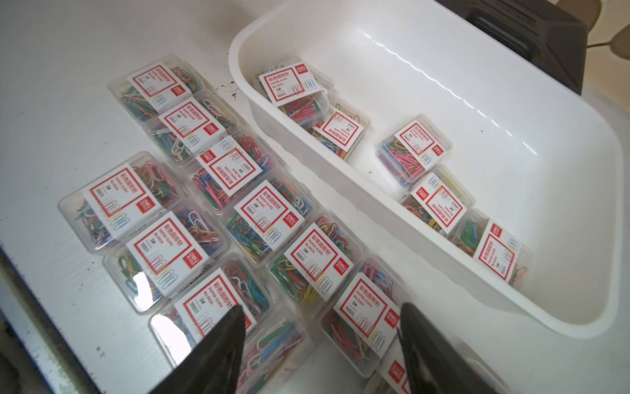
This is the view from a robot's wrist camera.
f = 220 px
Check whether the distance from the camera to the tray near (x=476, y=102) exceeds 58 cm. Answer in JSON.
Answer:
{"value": false}
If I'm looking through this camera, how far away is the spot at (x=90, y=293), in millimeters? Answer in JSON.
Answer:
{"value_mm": 166}
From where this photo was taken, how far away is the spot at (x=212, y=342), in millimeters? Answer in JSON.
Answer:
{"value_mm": 74}
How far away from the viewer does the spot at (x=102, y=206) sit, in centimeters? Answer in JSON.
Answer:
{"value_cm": 16.6}
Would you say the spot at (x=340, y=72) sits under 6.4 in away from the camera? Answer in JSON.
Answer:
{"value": false}
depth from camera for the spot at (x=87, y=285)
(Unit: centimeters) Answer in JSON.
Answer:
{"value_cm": 16.8}
